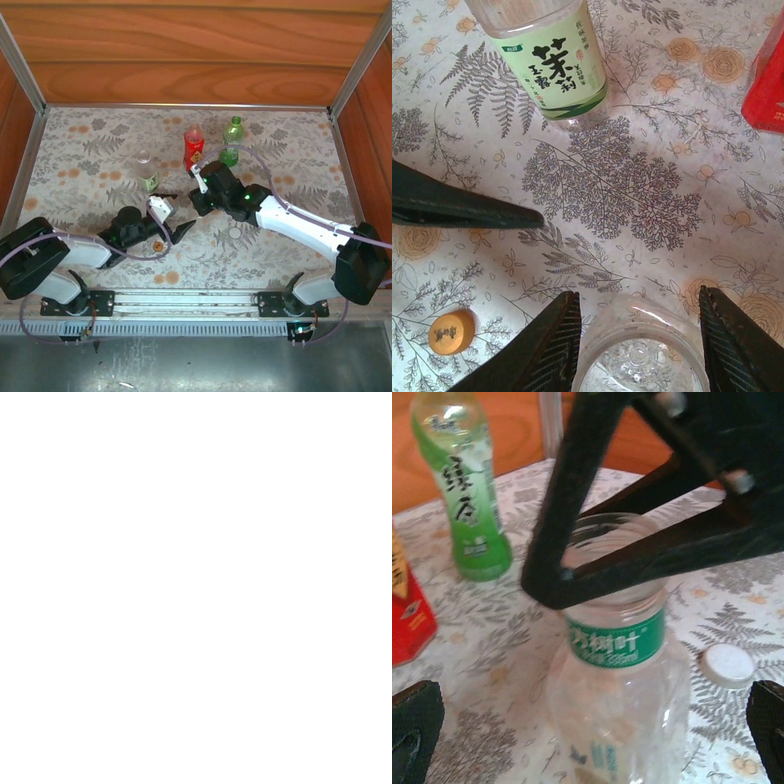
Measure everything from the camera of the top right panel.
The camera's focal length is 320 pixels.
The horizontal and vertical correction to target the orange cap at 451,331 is 14 cm left and 12 cm down.
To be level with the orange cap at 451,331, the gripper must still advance 9 cm.
